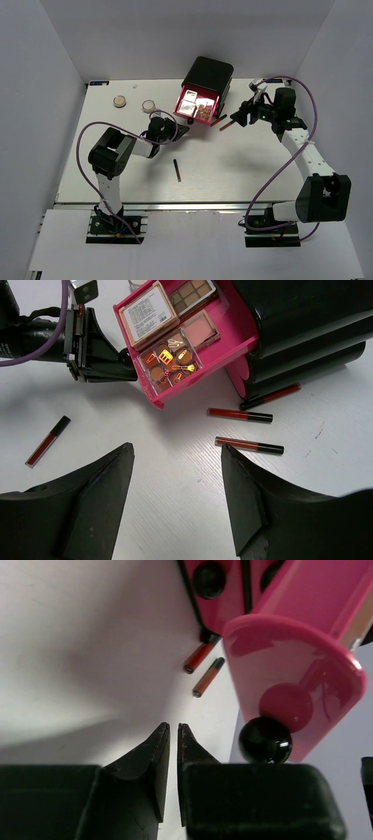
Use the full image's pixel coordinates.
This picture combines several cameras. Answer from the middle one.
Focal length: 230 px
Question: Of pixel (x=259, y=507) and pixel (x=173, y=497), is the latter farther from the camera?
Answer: Yes

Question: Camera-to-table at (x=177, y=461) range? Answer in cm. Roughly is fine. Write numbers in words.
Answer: Thirty-seven centimetres

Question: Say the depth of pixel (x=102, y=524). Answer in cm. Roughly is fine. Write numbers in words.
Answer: Ten centimetres

